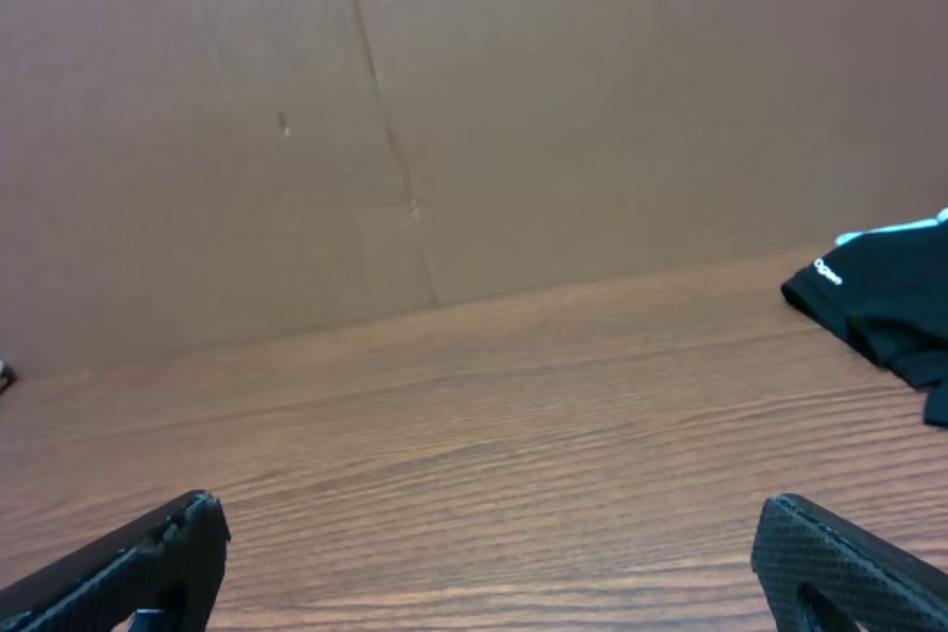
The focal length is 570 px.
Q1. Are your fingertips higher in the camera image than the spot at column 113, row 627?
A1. yes

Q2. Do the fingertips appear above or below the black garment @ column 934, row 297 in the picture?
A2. below

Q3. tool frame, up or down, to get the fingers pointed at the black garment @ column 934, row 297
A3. down

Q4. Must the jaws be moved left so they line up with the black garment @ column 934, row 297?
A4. no

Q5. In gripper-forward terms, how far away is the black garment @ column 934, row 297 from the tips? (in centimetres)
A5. 29.1cm

